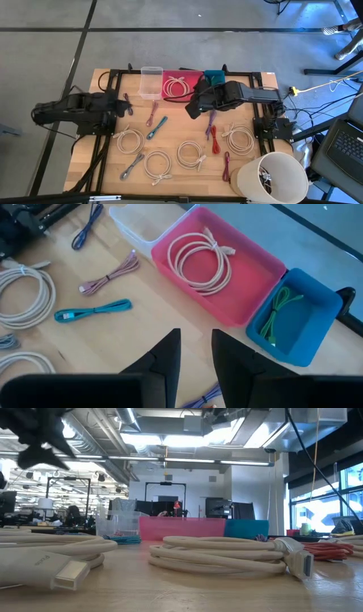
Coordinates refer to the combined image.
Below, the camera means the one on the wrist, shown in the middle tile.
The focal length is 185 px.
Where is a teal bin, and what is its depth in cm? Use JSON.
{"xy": [328, 296], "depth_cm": 40.7}
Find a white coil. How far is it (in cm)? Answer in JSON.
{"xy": [199, 255], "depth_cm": 47.7}
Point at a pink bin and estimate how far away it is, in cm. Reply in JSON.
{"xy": [266, 263], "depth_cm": 44.0}
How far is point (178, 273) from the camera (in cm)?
44.5
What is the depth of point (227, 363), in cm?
8.1
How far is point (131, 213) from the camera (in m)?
0.509
